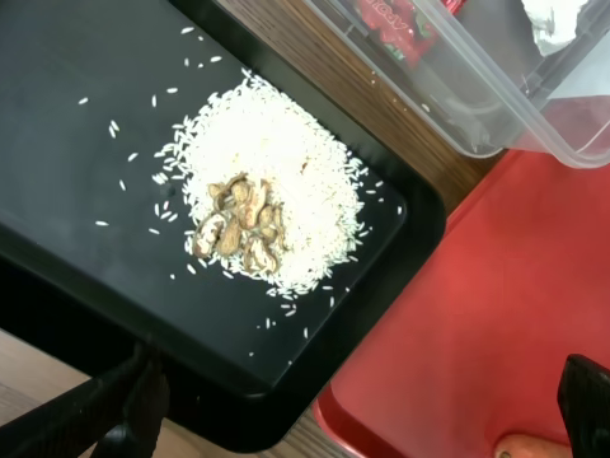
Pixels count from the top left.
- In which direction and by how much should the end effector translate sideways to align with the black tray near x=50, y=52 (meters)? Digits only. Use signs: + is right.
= -0.162
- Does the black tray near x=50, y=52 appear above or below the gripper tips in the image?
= above
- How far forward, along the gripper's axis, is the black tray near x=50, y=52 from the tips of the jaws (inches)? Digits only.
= 6.2
